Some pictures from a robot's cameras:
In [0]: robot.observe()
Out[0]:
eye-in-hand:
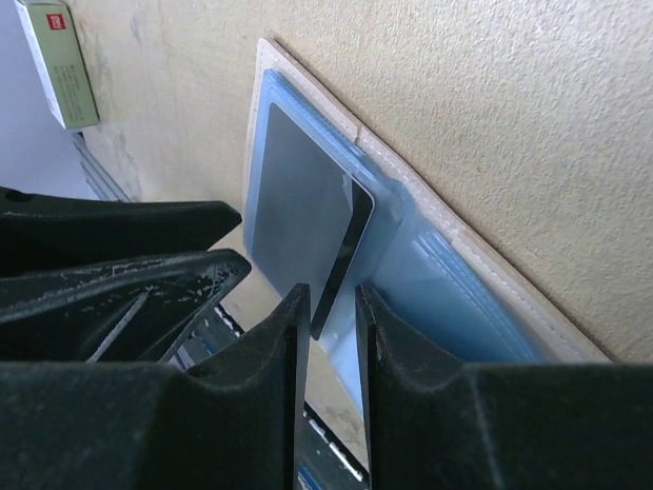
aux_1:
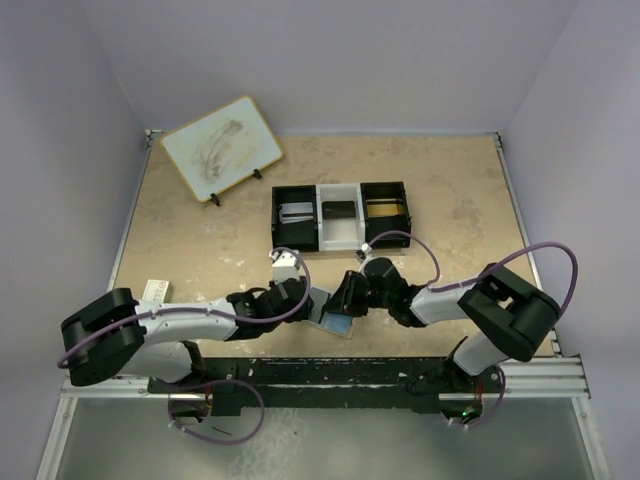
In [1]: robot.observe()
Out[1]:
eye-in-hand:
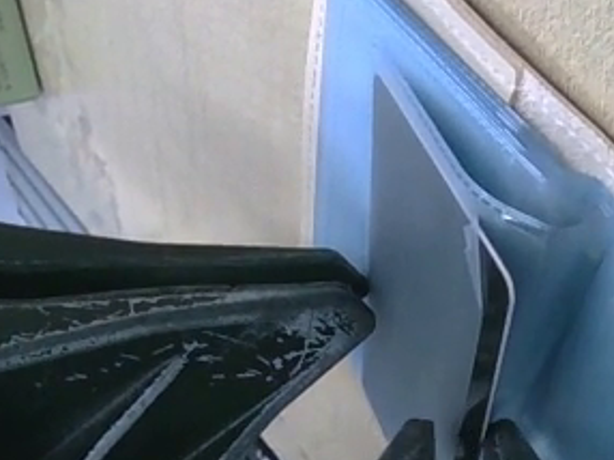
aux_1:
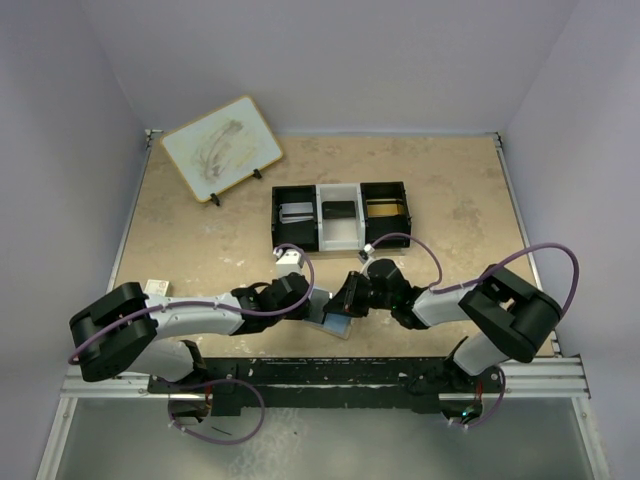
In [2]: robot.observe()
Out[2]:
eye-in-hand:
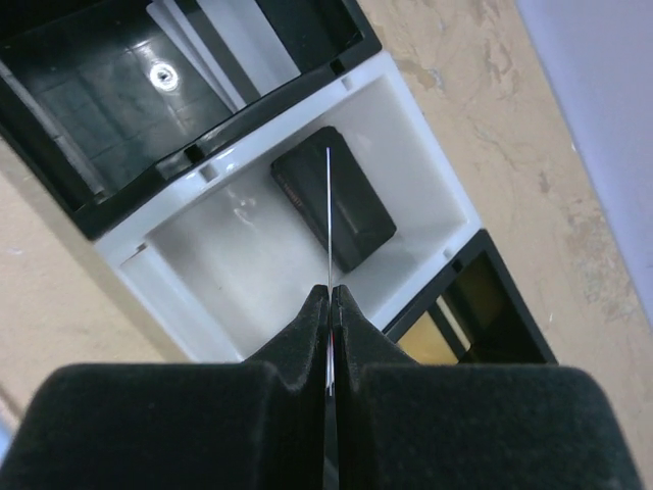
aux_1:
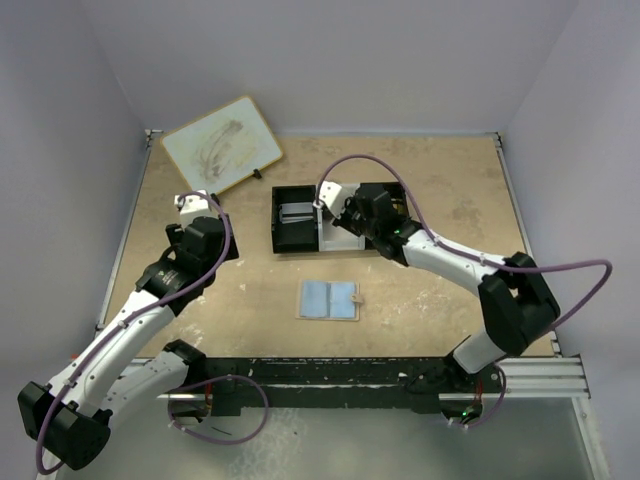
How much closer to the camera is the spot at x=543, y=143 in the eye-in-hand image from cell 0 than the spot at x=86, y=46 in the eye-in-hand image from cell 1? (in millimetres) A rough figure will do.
295 mm
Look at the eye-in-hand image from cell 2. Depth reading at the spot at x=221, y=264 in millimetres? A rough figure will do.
251 mm
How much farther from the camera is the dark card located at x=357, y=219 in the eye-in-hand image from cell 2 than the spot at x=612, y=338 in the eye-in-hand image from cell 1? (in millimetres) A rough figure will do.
162 mm
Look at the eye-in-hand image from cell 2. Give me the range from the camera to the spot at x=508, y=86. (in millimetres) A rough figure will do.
383 mm
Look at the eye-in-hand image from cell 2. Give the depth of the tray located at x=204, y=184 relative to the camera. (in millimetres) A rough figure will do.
172 mm
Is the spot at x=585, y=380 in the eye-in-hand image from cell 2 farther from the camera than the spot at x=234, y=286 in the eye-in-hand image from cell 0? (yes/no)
no
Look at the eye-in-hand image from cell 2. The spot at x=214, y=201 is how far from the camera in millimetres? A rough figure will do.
250 mm
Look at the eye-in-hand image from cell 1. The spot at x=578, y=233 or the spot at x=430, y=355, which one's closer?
the spot at x=578, y=233
